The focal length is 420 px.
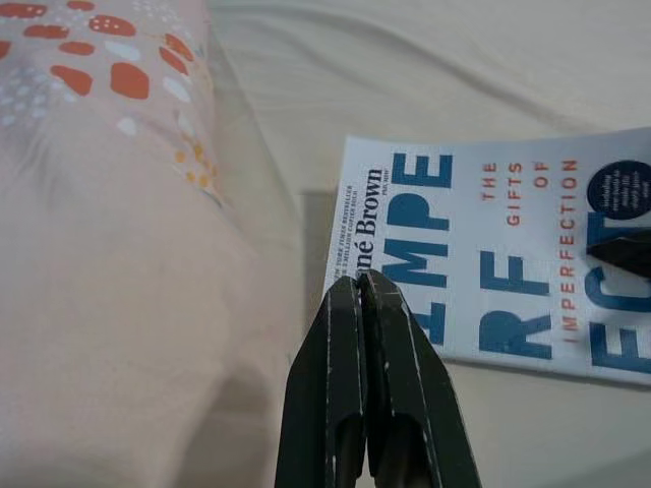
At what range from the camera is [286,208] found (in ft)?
1.012

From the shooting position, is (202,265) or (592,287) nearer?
(202,265)

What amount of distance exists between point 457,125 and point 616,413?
264 millimetres

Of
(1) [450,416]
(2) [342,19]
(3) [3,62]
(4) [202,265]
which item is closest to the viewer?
(1) [450,416]

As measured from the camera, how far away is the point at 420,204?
260 millimetres

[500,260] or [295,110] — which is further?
[295,110]

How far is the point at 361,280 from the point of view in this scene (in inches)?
3.97

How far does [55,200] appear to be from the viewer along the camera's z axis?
0.550ft

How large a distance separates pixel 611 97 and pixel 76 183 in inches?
19.42

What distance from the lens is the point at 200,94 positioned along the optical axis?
0.326m

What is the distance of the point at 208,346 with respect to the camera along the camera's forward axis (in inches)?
6.13

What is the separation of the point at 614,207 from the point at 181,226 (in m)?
0.236

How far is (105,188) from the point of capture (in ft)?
0.599

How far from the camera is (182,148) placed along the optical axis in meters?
0.246

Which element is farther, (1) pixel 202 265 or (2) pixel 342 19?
(2) pixel 342 19

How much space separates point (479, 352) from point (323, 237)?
0.125 metres

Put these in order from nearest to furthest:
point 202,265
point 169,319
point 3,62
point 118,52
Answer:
point 169,319
point 202,265
point 3,62
point 118,52

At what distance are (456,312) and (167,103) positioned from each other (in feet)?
0.724

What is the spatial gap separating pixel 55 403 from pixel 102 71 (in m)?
0.202

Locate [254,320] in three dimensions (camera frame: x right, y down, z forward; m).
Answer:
(-0.033, 0.034, 0.187)

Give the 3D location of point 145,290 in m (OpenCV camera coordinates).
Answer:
(-0.070, 0.017, 0.158)

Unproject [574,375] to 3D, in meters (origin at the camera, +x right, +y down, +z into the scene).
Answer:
(0.132, 0.070, 0.220)

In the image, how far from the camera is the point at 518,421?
8.56 inches
